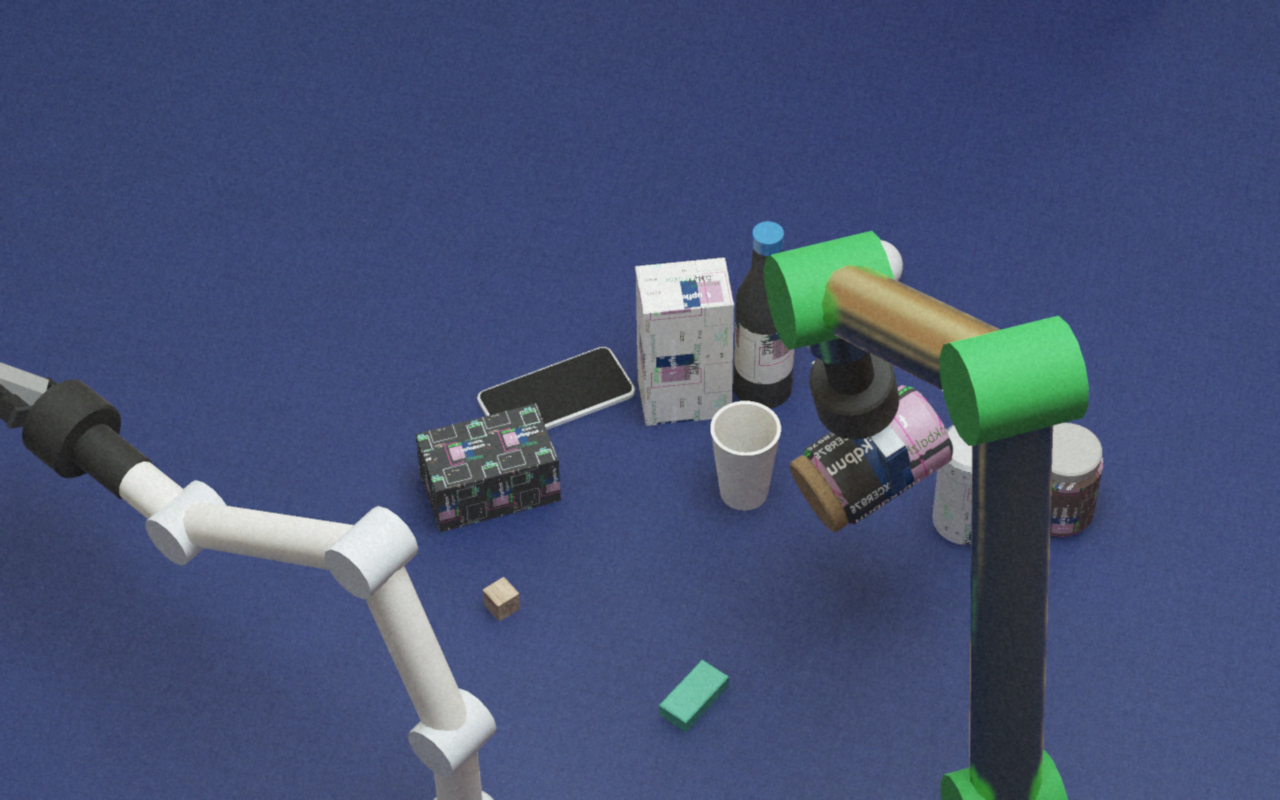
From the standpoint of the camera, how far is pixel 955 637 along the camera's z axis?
2.648m

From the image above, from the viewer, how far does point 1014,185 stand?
9.967 feet

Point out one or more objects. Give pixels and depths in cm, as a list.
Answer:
- jar (1074, 478): 265.2 cm

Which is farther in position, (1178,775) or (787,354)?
(787,354)

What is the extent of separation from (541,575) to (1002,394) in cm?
79.3

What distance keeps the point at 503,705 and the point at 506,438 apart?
28.0 cm

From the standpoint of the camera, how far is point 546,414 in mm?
2824

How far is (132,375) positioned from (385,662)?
46.4 cm

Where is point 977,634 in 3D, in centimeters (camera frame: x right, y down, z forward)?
(27.0, 18.7, 220.6)

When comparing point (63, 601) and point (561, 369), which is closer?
point (63, 601)

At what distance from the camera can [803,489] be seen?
2522mm

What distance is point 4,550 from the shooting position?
8.956 feet

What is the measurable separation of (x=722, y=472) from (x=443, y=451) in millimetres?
276

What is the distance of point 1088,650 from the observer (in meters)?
2.636

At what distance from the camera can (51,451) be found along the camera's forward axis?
248.5cm

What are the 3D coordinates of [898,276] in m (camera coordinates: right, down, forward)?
(0.273, -0.130, 2.912)

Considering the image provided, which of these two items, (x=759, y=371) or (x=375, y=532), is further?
(x=759, y=371)

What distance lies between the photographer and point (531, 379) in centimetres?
285.4
